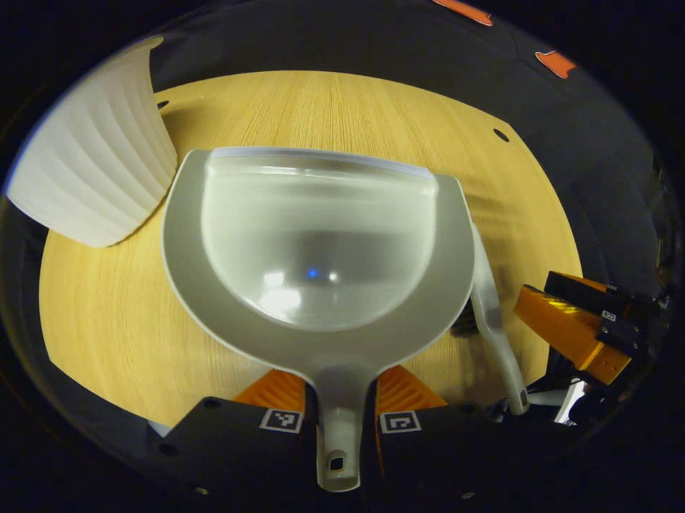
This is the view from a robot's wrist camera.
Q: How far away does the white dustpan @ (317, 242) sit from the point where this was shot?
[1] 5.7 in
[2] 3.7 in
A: 1
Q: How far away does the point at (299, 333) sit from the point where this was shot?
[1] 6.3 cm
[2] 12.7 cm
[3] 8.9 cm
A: 2
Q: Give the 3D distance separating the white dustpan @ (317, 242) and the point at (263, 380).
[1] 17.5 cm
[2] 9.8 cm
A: 2
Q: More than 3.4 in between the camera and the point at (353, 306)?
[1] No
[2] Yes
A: 2
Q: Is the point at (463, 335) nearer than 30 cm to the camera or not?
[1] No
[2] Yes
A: 2
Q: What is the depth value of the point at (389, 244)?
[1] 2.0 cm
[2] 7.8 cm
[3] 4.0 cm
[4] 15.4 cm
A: 4
